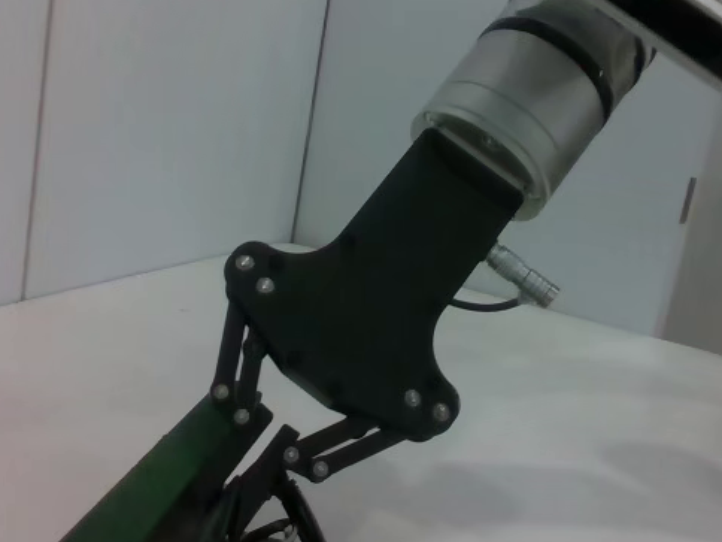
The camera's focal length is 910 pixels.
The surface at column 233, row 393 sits 31 centimeters from the camera.
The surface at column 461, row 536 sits 43 centimeters from the camera.
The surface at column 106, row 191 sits 68 centimeters from the camera.
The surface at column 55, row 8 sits 58 centimeters from the camera.
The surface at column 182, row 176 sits 76 centimeters from the camera.
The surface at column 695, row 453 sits 58 centimeters from the camera.
